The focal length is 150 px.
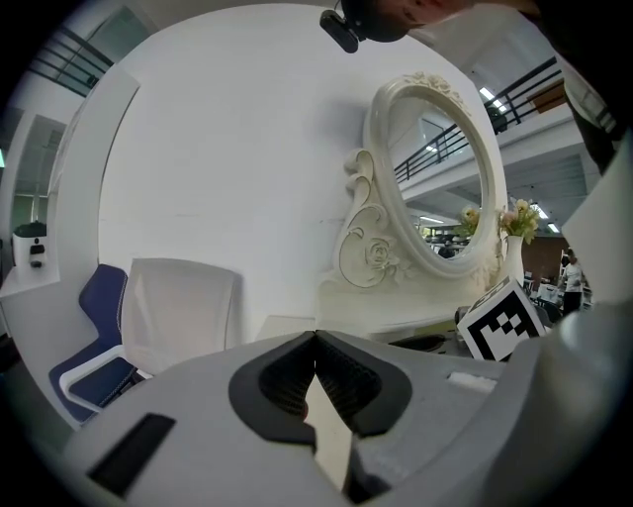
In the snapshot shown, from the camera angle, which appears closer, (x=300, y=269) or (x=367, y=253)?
(x=367, y=253)

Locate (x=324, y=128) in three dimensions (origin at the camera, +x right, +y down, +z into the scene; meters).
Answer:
(0.021, -0.323, 0.318)

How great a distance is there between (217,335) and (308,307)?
230mm

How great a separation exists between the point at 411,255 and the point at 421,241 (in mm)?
42

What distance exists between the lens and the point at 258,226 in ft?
1.14

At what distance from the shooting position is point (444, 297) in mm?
334

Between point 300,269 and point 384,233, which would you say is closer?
point 384,233

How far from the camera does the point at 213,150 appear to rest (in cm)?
31.8

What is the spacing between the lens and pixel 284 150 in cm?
32.6

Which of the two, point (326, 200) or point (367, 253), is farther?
point (326, 200)

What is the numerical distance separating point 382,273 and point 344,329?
15.2 cm

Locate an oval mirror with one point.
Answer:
(445, 178)

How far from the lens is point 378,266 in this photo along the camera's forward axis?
30.4cm

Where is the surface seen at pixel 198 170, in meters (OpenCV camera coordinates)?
(-0.333, -0.232, 0.323)

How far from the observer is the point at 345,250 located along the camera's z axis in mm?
307

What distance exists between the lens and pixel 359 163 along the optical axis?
0.956ft

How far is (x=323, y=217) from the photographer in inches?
13.78

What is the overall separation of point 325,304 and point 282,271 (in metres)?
0.13
